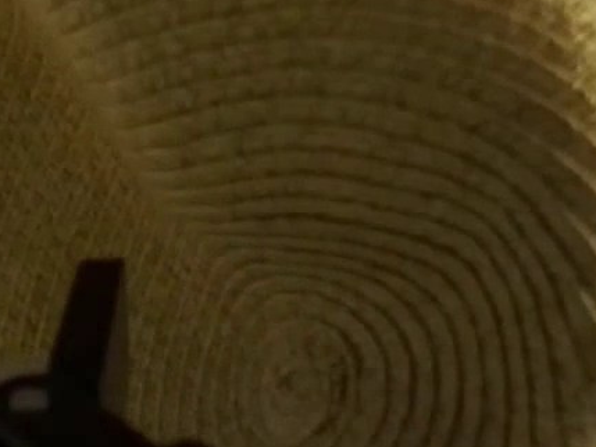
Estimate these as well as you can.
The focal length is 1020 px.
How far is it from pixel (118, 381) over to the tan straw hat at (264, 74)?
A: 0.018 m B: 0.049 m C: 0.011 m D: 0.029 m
B
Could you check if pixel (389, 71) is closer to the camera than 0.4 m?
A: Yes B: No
A
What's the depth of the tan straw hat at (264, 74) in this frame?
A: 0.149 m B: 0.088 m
A
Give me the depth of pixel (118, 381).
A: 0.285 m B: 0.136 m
B
